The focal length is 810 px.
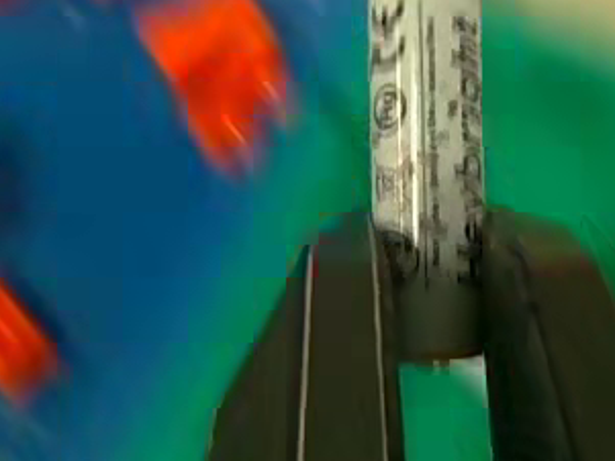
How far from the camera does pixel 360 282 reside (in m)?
0.077

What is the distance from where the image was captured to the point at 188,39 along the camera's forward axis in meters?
0.222

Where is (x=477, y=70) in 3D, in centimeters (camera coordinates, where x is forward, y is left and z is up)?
(9.8, -2.1, 2.0)

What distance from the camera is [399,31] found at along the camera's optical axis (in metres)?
0.096

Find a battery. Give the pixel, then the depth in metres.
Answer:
(421, 127), 0.093 metres

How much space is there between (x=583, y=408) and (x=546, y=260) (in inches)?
0.72

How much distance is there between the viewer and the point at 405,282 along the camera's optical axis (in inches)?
3.53

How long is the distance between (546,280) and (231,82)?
0.157 m

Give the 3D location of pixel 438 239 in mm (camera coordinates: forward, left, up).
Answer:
(90, -15, -1)

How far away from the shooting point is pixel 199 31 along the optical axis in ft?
0.730

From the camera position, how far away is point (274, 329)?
73 mm

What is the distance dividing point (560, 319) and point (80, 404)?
0.514ft

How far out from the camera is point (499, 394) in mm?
83

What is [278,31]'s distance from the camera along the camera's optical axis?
22.5 cm
